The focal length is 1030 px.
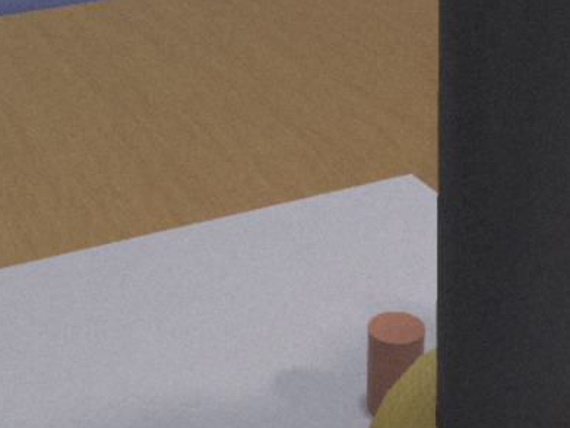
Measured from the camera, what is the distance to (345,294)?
2.494ft

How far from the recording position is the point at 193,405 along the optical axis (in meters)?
0.649

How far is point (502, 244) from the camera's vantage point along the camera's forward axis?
348 millimetres

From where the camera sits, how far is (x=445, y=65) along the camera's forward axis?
1.119 ft

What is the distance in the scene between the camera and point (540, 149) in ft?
1.066
